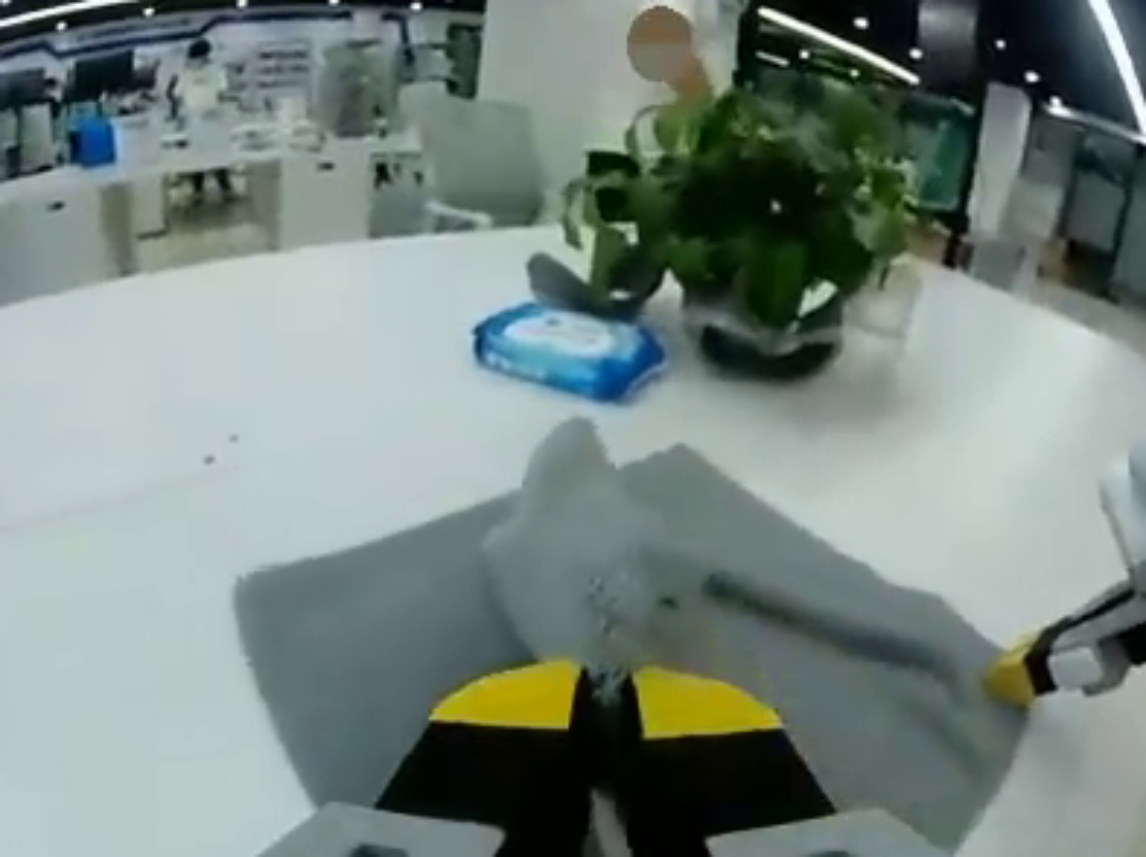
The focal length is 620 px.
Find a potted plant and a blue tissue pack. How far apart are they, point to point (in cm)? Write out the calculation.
Potted plant: pixel (765, 196), depth: about 54.4 cm
Blue tissue pack: pixel (578, 354), depth: about 56.6 cm
Gap in the image plane: about 22.9 cm
Depth gap = 56.6 - 54.4 = 2.2 cm
Distance = sqrt(gap in the image plane^2 + depth gap^2) = sqrt(22.9^2 + 2.2^2) = 23.0 cm
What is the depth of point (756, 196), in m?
0.546
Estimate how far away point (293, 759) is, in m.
0.219
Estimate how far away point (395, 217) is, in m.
2.586
